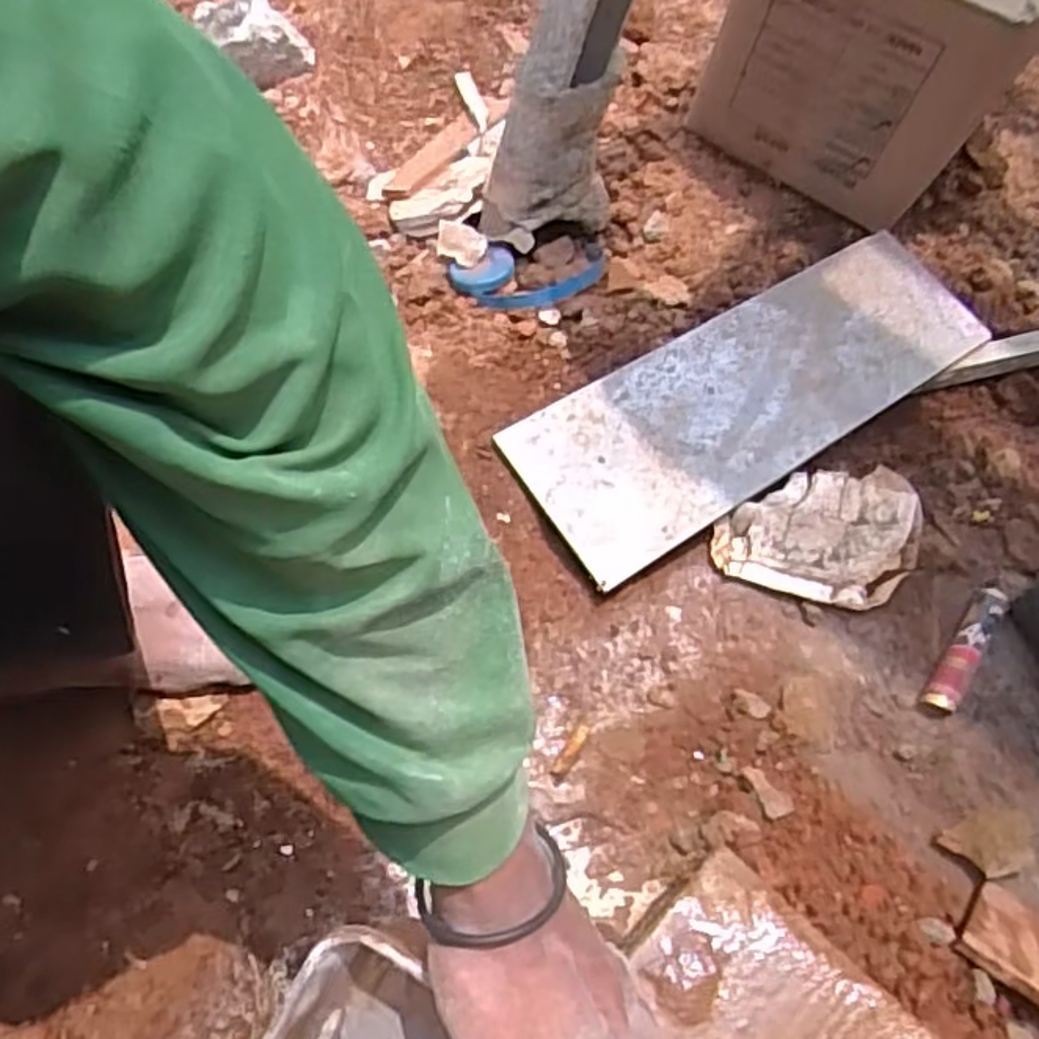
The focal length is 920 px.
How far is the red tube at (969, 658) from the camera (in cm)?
69.4
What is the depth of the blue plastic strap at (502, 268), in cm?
75.7
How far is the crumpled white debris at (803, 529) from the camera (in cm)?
71.1
